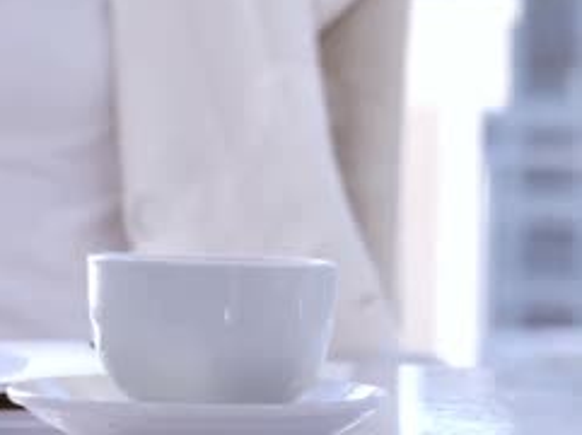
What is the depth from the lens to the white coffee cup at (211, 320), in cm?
121.2
